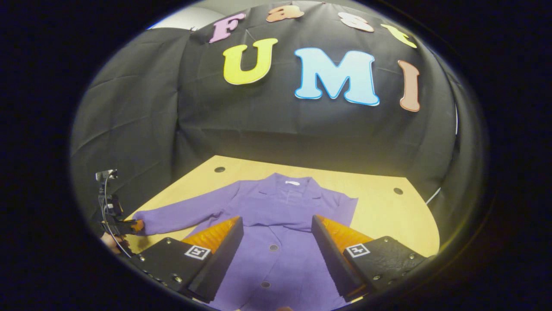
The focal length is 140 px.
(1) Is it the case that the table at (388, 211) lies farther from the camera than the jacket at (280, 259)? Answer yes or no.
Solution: yes
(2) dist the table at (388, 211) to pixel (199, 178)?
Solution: Estimated: 759 mm.
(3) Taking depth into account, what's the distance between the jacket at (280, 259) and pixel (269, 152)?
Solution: It's about 518 mm.
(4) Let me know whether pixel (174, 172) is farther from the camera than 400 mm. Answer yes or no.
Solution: yes
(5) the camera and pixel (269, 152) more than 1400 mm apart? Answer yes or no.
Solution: no
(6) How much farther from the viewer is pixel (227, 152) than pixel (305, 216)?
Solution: I'd say 400 mm.
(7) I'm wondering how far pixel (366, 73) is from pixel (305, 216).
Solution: I get 626 mm.
